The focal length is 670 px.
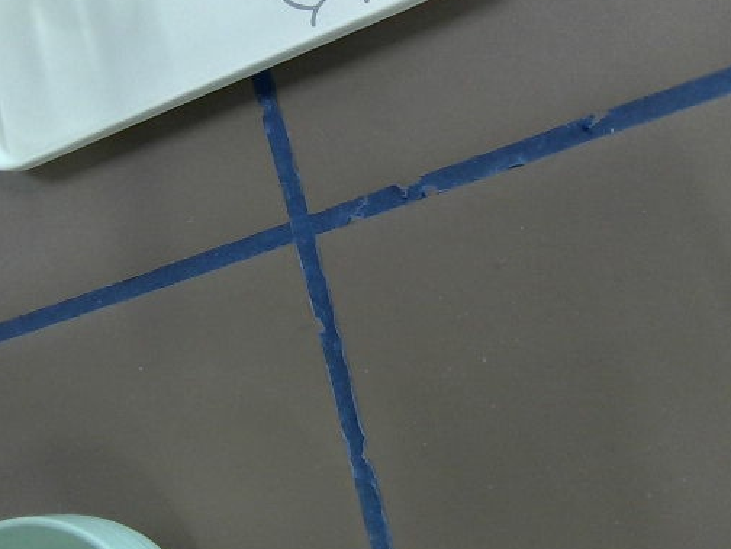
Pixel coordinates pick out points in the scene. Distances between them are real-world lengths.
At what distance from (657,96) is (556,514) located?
0.171 metres

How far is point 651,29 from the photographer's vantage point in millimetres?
266

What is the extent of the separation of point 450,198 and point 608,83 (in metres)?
0.078

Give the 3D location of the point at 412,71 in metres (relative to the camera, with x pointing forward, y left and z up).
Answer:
(0.295, -0.021, 0.090)

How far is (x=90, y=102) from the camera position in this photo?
13.60 inches

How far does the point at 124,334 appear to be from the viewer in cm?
33.4

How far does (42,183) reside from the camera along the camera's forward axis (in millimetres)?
355

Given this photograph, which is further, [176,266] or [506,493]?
[176,266]

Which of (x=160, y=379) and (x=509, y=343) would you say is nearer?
(x=509, y=343)

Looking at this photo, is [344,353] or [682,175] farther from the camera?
[344,353]

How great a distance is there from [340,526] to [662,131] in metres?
0.212

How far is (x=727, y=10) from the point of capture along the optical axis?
0.258 m

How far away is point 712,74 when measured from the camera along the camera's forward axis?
0.847 ft

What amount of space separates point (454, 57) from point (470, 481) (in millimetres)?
180

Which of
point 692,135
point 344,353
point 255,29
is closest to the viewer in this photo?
point 692,135

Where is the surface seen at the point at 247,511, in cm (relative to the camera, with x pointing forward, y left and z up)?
(30.8, 5.4, -10.8)

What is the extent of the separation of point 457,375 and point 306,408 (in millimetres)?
70

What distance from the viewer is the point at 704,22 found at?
0.853 feet

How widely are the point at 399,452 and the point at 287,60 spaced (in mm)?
186

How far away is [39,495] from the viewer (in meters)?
0.344

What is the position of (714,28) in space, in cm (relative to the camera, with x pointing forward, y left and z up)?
(25.9, -13.6, 9.6)

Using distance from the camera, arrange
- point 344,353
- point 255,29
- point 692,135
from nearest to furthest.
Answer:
point 692,135 → point 344,353 → point 255,29

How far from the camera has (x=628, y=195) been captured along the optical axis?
265 mm
